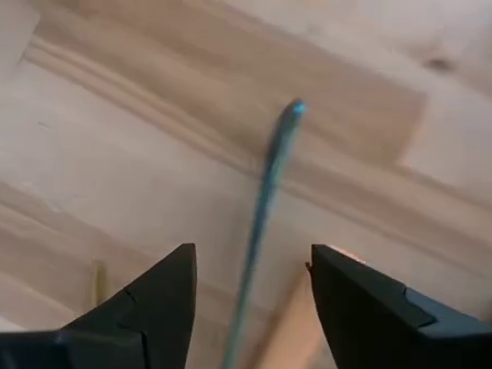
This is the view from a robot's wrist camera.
How should the gripper move laterally to back off from the salmon handle at (288, 326): to the right or to the left?
Answer:
Left.
Is the thin teal handle at (266, 201) within 2.5 centimetres of the gripper's fingertips, taking the shortest straight path?
Answer:
Nope.
If the thin teal handle at (266, 201) were slid to the salmon handle at (288, 326), which way would it move in the image, down or up?
Answer:
Down.
